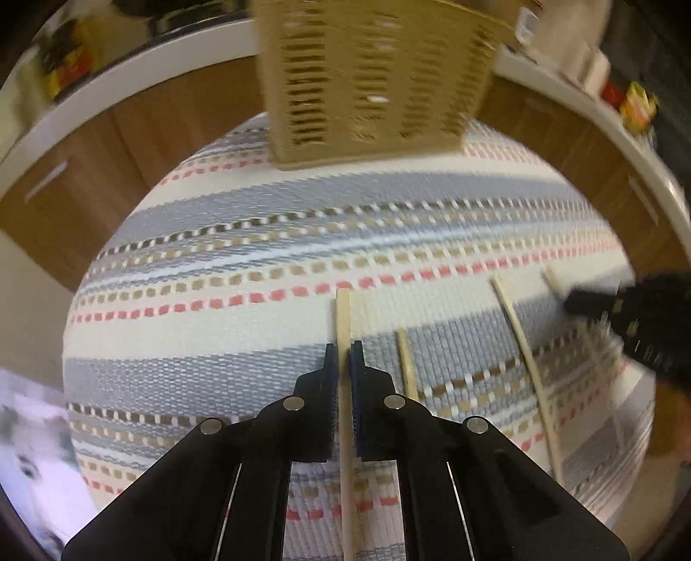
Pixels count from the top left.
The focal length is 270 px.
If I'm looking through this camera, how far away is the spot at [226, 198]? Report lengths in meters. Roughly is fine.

0.18m

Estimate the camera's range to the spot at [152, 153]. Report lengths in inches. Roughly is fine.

11in

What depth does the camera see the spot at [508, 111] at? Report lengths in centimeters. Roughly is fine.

39cm

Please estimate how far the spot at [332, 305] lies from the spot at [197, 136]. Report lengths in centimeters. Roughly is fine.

34cm

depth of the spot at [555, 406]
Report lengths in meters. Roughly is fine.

0.13m

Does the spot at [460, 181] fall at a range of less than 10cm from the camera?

no

